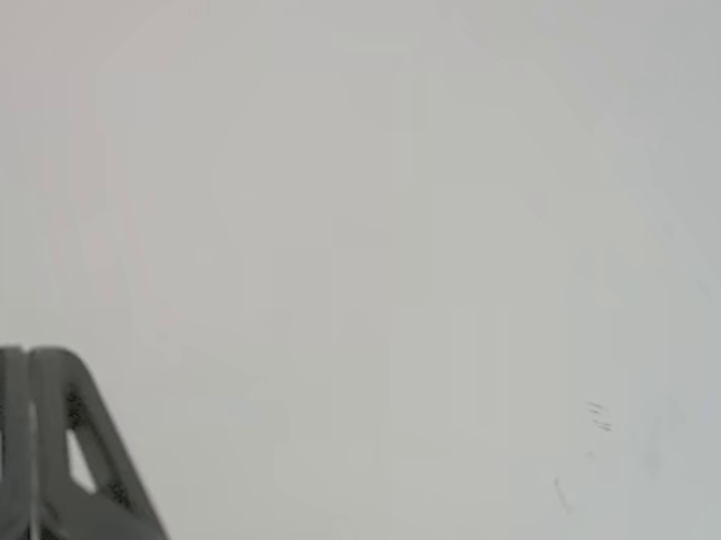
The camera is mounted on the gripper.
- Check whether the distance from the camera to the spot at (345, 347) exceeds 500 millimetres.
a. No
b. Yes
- b
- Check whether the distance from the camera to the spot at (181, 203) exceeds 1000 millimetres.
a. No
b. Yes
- a
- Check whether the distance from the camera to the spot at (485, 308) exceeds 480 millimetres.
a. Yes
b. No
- a
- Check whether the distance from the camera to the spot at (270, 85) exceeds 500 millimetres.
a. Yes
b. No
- a
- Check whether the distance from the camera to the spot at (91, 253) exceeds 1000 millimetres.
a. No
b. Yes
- a
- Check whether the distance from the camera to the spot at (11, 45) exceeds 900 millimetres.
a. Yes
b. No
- b
